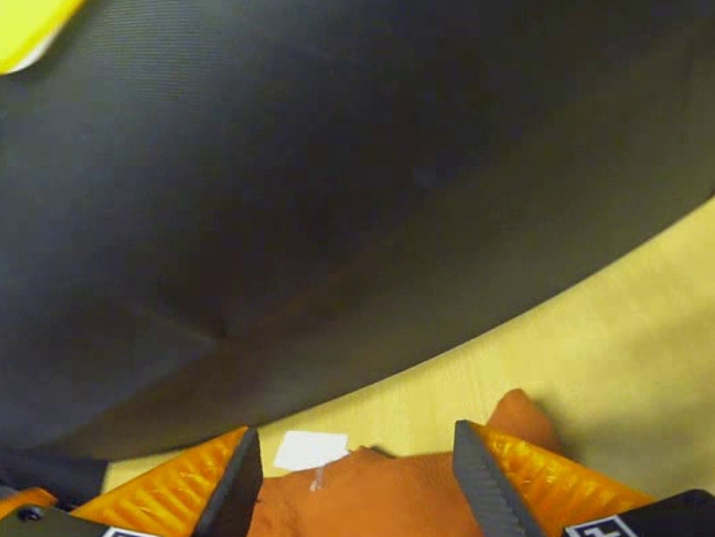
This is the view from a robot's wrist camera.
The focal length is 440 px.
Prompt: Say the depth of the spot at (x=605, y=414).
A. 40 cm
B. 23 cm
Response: B.

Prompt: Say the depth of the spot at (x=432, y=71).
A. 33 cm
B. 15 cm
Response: B.

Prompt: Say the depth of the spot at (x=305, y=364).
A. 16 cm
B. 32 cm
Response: B.

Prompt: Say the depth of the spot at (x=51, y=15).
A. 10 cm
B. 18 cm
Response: A.

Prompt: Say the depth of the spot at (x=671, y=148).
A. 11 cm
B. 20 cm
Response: B.

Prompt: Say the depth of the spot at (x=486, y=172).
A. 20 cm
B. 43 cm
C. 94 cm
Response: A.

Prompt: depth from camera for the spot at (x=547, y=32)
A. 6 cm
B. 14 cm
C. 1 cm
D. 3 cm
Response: B.

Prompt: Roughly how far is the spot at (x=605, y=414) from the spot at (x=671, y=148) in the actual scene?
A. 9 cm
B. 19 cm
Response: B.

